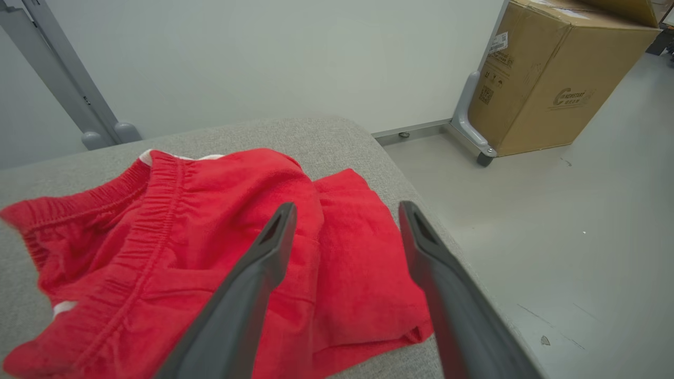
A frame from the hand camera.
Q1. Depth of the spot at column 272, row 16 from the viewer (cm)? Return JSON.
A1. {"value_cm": 49.1}

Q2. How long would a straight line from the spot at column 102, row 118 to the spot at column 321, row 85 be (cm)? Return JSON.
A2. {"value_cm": 47.7}

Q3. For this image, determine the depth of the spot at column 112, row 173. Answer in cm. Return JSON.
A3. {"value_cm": 23.3}

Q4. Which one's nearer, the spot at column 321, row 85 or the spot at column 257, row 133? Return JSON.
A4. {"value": "spot at column 257, row 133"}

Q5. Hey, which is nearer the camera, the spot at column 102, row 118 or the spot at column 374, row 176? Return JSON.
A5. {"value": "spot at column 374, row 176"}

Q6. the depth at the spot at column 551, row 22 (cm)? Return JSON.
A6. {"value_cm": 61.1}

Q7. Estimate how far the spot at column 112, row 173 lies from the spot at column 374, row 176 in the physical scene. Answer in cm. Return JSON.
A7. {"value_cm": 25.0}

